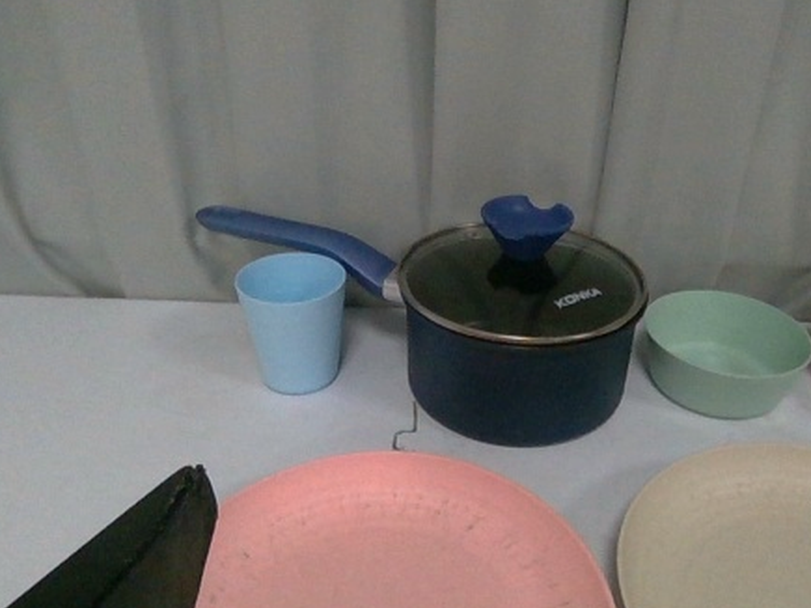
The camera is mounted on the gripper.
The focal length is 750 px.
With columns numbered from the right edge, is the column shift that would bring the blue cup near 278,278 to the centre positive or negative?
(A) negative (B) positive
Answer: A
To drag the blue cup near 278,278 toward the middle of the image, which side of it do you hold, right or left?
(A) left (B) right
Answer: B
